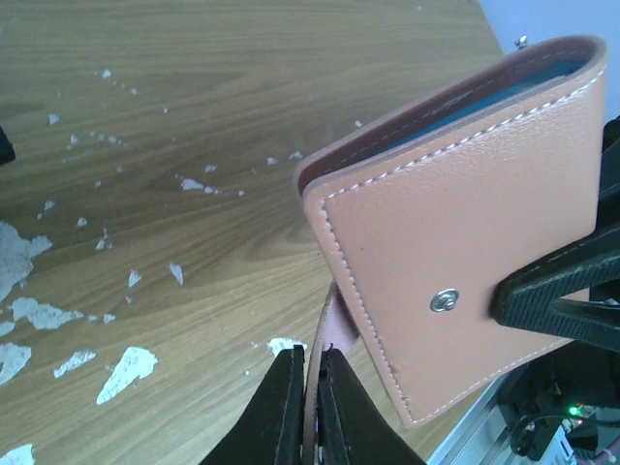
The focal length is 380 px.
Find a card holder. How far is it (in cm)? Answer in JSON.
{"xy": [466, 184], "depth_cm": 8.5}
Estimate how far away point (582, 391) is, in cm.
35.7
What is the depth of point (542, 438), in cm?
36.0
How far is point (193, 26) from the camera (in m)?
0.28
